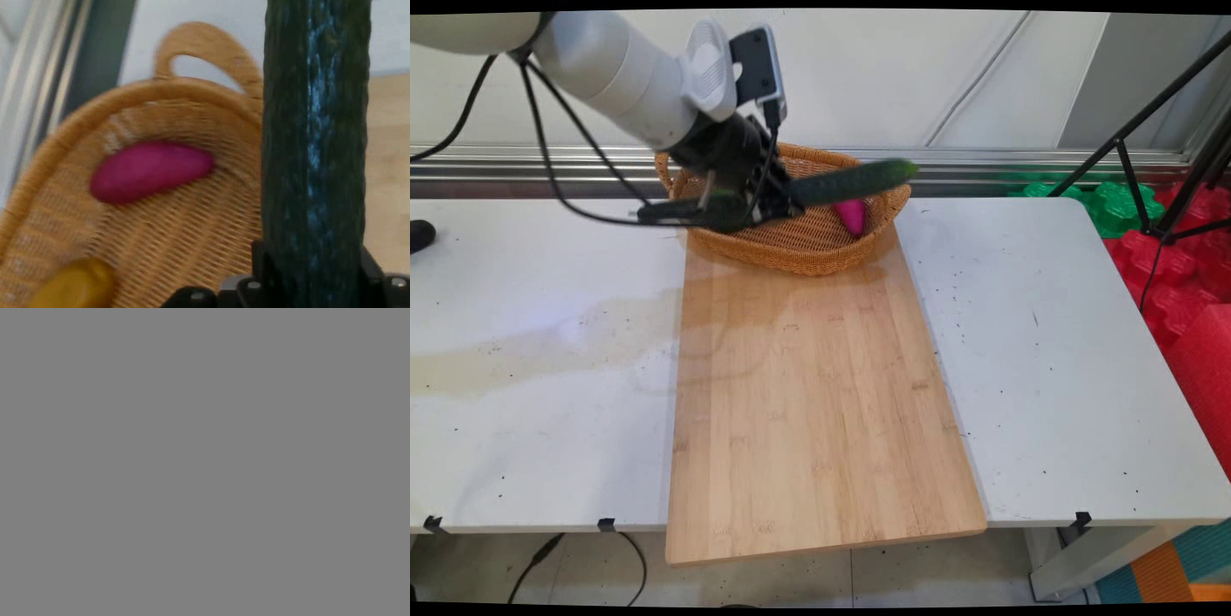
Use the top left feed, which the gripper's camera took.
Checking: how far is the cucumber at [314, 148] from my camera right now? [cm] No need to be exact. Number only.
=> 14
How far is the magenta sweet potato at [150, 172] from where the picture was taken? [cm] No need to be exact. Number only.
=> 41
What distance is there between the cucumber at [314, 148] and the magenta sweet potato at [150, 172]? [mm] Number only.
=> 284
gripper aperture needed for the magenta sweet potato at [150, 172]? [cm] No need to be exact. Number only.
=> 4
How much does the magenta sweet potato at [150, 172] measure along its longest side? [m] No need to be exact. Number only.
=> 0.11
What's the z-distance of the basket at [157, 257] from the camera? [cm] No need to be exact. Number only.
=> 43
